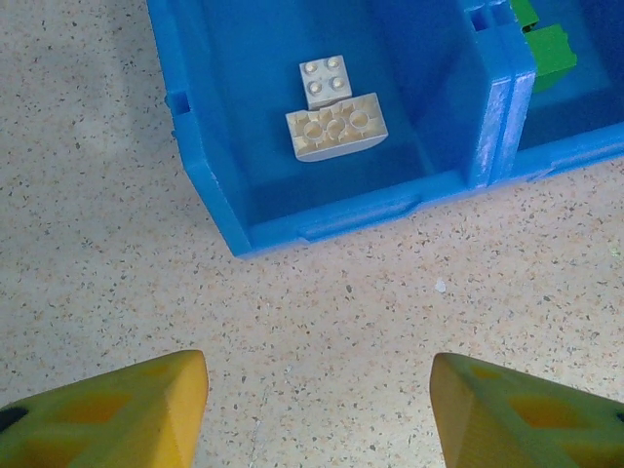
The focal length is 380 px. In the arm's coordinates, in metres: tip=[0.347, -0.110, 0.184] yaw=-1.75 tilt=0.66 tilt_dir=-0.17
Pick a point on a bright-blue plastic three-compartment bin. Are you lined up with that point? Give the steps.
Bright-blue plastic three-compartment bin: at (210, 186)
Where the gripper would land if lowered vertically: (320, 329)
Error right in the picture: about -0.050 m
Error up in the picture: about 0.069 m
Picture right, in the arm's axes = (cos(yaw), sin(yaw)) = (cos(-1.75), sin(-1.75)) = (-0.178, -0.984)
Picture up, in the arm's axes = (-sin(yaw), cos(yaw)) = (0.984, -0.178)
Move = error right * picture right + error up * picture up = -0.050 * (-0.178, -0.984) + 0.069 * (0.984, -0.178) = (0.077, 0.037) m
Target = tip + move = (0.347, -0.110) + (0.077, 0.037) = (0.424, -0.073) m
Distance to move = sqrt(0.077^2 + 0.037^2) = 0.085 m
Lined up (within 0.02 m)? 0.085 >= 0.02, so no
